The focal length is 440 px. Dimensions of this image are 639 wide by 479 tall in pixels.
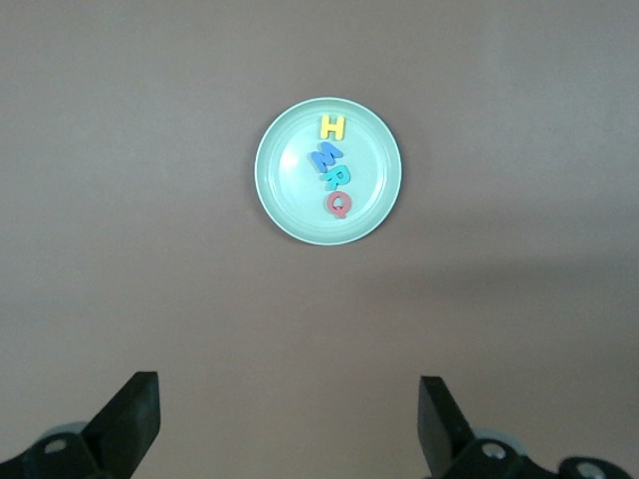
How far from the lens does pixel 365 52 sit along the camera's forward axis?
599mm

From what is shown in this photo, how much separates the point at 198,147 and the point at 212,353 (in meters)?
0.30

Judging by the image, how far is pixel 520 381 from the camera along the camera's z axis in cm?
66.8

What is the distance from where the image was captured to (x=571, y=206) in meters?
0.63

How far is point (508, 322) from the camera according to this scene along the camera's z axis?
2.149ft

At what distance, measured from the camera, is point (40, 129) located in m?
0.61

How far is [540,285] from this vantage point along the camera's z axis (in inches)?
25.49

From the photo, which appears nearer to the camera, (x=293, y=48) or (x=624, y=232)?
(x=293, y=48)

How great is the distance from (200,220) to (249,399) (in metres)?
0.28

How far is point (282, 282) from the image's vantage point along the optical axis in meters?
0.64

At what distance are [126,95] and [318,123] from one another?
271 millimetres

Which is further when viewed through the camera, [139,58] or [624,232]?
[624,232]

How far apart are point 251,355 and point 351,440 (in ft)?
0.67

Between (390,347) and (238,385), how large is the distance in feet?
0.77

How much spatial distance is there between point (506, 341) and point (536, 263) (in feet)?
0.41

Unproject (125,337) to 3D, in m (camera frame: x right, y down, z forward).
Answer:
(-0.289, 0.146, 0.655)

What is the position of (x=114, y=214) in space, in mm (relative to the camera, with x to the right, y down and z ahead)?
(-295, -36, 629)

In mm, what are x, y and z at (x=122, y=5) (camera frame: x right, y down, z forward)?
(-270, -320, 589)

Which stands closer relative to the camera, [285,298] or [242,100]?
[242,100]

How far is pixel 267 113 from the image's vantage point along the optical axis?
61.0 cm

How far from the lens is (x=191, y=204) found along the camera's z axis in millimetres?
628
